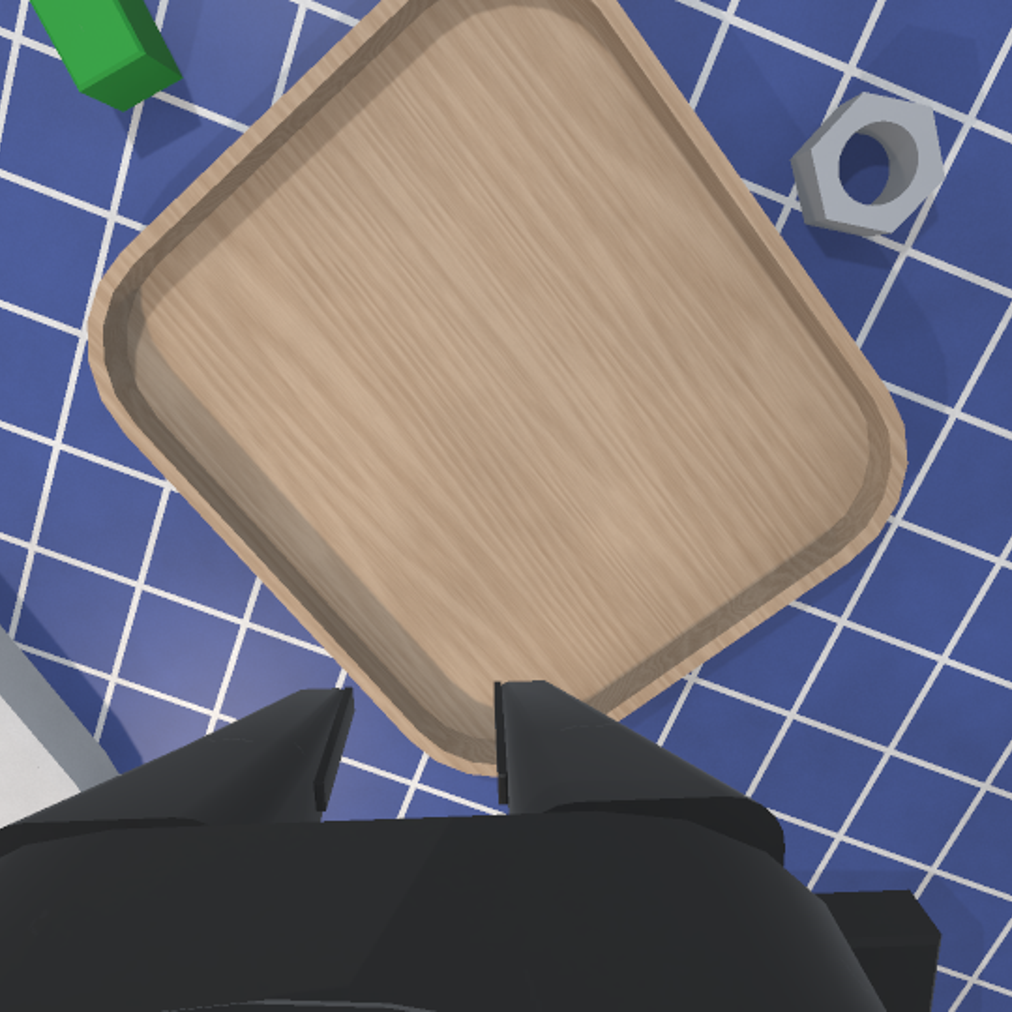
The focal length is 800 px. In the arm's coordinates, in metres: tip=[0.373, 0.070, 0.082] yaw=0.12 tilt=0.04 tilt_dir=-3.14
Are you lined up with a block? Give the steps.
Block: at (109, 49)
Where the gripper would land: (471, 481)
Offset right in the picture ≈ -0.086 m
Offset up in the picture ≈ 0.120 m
Picture right, in the arm's axes = (cos(yaw), sin(yaw)) = (cos(0.12), sin(0.12)) = (0.993, 0.120)
Picture up, in the arm's axes = (-sin(yaw), cos(yaw)) = (-0.120, 0.993)
Move = offset right × picture right + offset up × picture up = -0.086 × (0.993, 0.120) + 0.120 × (-0.120, 0.993) = (-0.100, 0.109) m
New position = tip + move = (0.373, 0.070) + (-0.100, 0.109) = (0.273, 0.179) m
Length of the move = √((-0.100)² + 0.109²) = 0.148 m
Lined up (within 0.02 m)? 0.148 ≥ 0.02, so no
